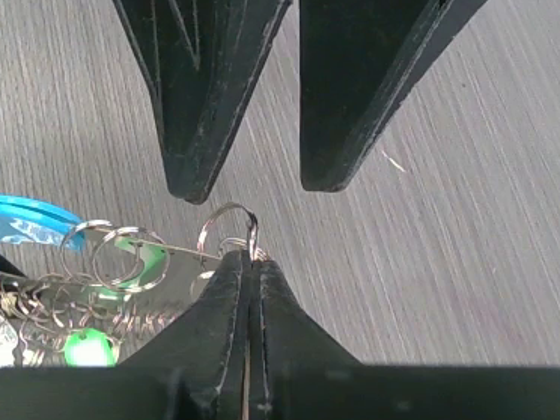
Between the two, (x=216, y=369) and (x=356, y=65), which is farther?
(x=356, y=65)

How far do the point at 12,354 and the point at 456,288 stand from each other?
293 mm

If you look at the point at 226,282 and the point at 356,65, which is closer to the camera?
the point at 226,282

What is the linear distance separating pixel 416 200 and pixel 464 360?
11.6 cm

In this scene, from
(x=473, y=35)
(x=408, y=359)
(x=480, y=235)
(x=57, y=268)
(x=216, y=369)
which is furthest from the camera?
(x=473, y=35)

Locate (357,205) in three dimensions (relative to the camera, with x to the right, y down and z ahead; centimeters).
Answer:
(5.3, -0.3, 41.2)

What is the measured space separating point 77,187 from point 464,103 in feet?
1.080

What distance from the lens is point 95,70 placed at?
0.361 metres

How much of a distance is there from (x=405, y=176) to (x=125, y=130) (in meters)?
0.207

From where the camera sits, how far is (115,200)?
1.108 feet

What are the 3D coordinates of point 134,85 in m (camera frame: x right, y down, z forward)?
(-0.092, -0.079, 0.370)

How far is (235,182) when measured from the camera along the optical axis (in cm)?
37.7

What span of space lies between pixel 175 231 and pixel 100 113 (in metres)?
0.085

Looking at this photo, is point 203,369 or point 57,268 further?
point 57,268

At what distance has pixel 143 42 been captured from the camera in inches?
5.82

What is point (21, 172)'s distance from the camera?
1.048ft

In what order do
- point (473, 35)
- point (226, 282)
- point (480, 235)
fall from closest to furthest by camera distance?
point (226, 282), point (480, 235), point (473, 35)

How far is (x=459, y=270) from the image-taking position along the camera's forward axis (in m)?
0.432

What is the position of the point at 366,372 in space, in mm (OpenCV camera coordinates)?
(5, 10, 35)

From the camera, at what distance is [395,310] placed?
39.5cm

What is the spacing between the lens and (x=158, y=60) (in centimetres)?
14.8

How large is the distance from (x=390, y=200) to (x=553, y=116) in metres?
0.226

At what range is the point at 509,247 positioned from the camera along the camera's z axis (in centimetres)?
46.3
